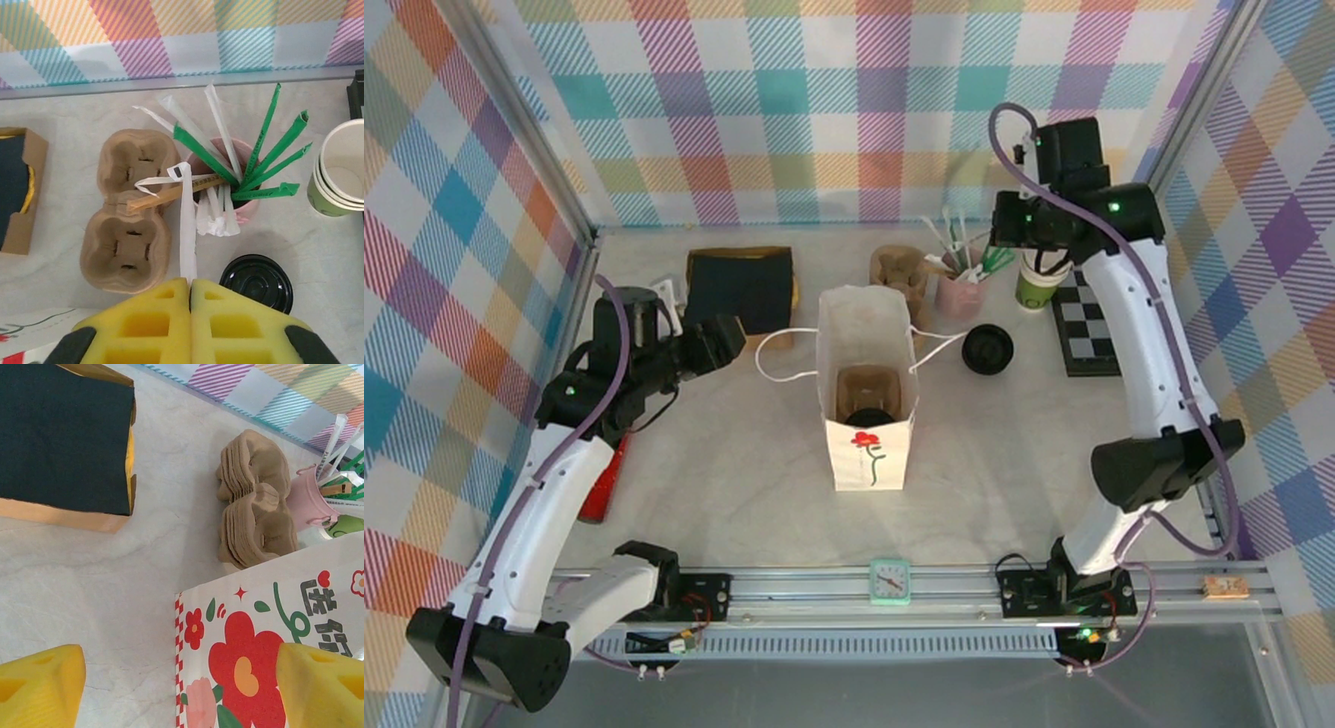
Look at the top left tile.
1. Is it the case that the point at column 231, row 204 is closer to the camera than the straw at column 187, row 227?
No
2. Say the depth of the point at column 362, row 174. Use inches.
About 14.7 inches from the camera.
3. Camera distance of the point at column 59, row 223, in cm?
Somewhere near 49.2 centimeters.
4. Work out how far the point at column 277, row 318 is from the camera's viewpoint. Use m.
About 0.066 meters from the camera.
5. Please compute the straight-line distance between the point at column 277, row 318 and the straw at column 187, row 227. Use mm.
I'd say 61 millimeters.
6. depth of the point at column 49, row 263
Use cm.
It's about 47.4 centimeters away.
